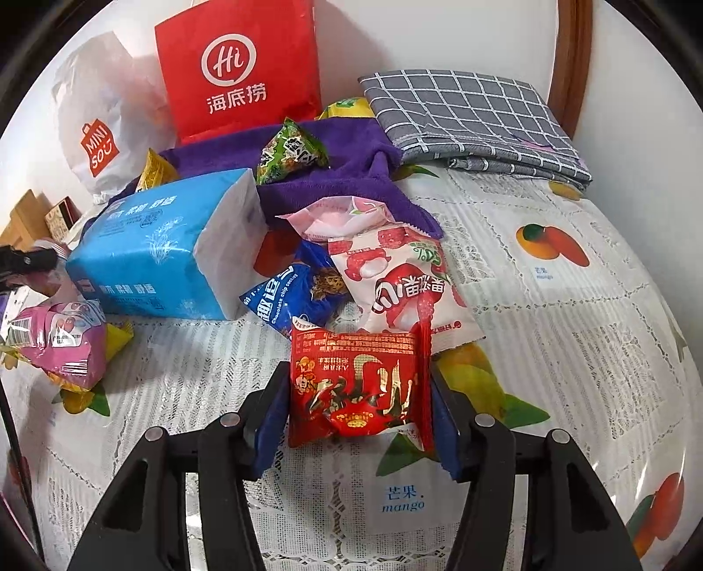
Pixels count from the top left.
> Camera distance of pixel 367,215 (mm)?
The depth of pixel 367,215 is 145 millimeters.
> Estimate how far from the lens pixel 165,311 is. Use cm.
The z-distance from the camera to pixel 165,311 is 14.2 centimeters.
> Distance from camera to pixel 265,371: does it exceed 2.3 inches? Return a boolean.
True
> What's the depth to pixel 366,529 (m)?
From the lens, pixel 366,529 is about 0.077 meters away.
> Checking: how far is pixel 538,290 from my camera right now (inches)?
From the lens, pixel 538,290 is about 6.1 inches away.
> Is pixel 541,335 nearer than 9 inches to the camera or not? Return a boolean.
True
